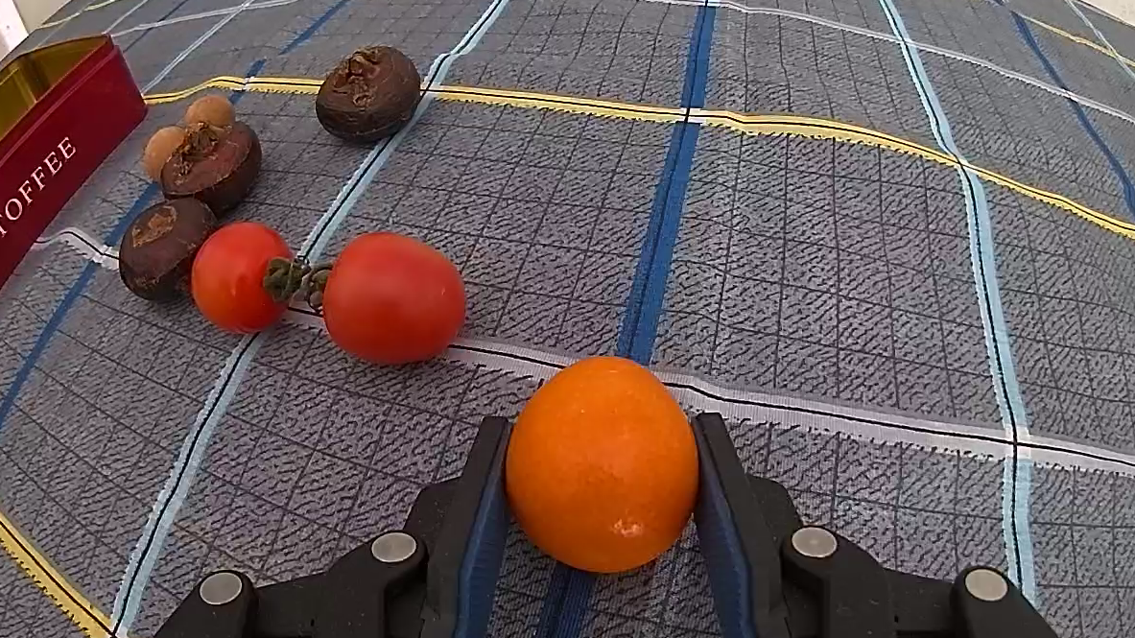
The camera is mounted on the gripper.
Question: If you measured from the camera, would the desk located at (891,227) or the orange located at (601,462) be closer? Answer in a sentence.
Answer: Of the desk located at (891,227) and the orange located at (601,462), the shallower in depth is the orange.

Question: Do you know how wide the orange located at (601,462) is? Answer in a sentence.
Answer: The estimated width of the orange located at (601,462) is 36 mm.

